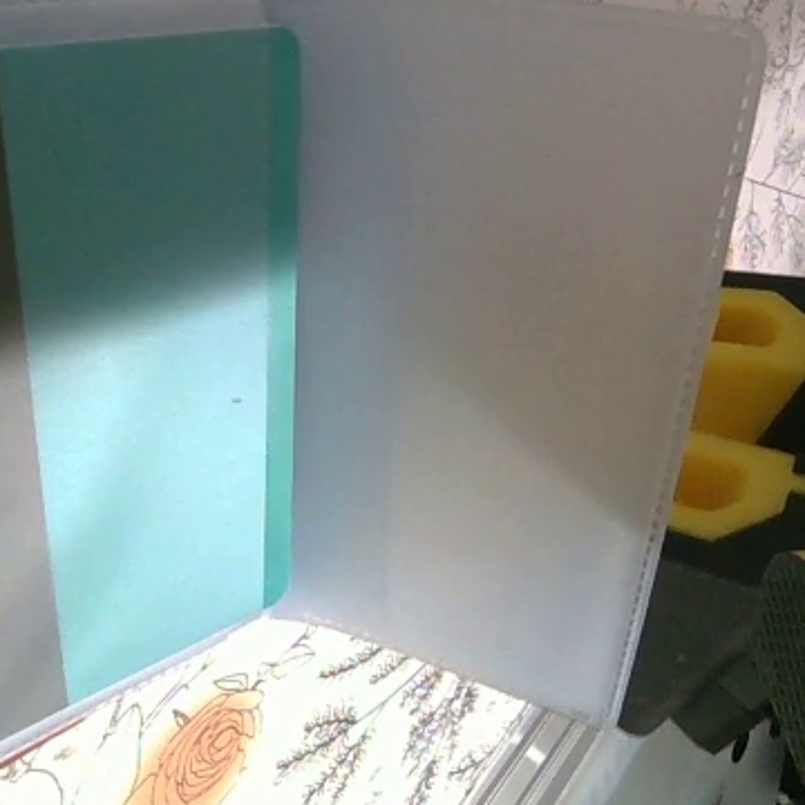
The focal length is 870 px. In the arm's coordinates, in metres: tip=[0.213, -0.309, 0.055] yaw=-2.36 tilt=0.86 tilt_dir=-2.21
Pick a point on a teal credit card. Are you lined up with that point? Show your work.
Teal credit card: pixel (110, 387)
Spot straight below the gripper: (163, 500)
Offset right in the picture: about -0.006 m
Offset up in the picture: about 0.018 m
Picture right, in the arm's axes = (cos(yaw), sin(yaw)) = (cos(-2.36), sin(-2.36)) = (-0.710, -0.704)
Picture up, in the arm's axes = (-sin(yaw), cos(yaw)) = (0.704, -0.710)
Move = offset right * picture right + offset up * picture up = -0.006 * (-0.710, -0.704) + 0.018 * (0.704, -0.710) = (0.017, -0.009) m
New position = tip + move = (0.213, -0.309) + (0.017, -0.009) = (0.230, -0.318) m
Distance to move = sqrt(0.017^2 + (-0.009)^2) = 0.019 m
Lined up (within 0.02 m)? 0.019 < 0.02, so yes
